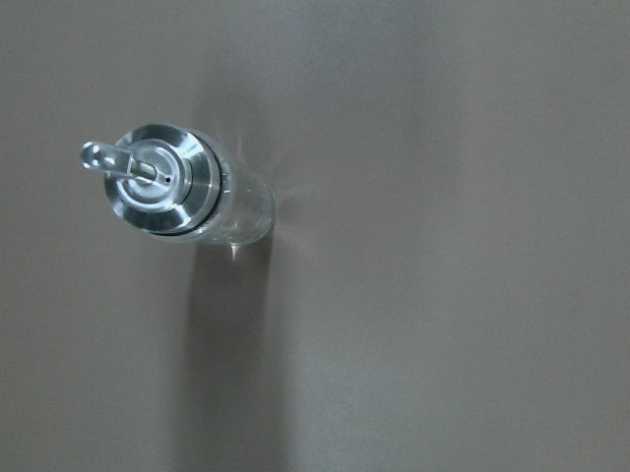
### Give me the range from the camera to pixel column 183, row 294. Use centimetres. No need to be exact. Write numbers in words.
thirty-seven centimetres

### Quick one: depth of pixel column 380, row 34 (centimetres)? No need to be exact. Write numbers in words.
thirty-seven centimetres

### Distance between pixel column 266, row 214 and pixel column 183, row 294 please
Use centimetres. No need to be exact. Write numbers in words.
ten centimetres

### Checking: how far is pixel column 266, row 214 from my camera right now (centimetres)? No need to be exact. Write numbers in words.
thirty-four centimetres

